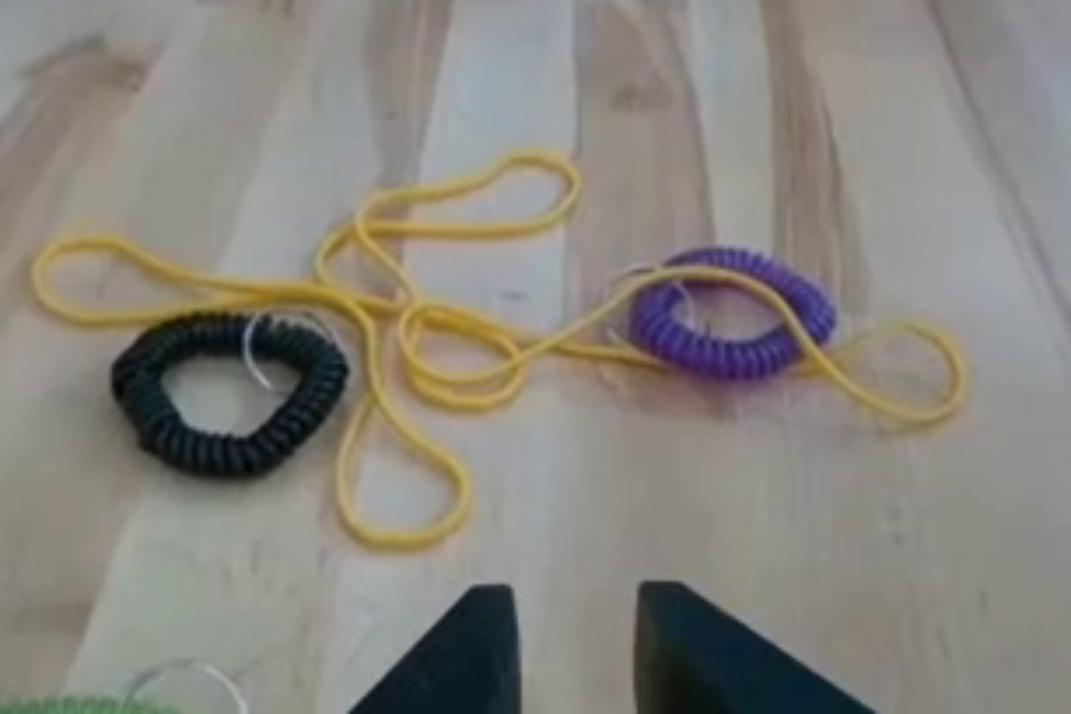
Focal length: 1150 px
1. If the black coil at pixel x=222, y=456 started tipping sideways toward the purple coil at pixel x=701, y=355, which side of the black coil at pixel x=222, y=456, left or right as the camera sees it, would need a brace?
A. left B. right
B.
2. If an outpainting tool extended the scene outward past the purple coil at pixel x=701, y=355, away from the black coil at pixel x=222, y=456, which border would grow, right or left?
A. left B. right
B.
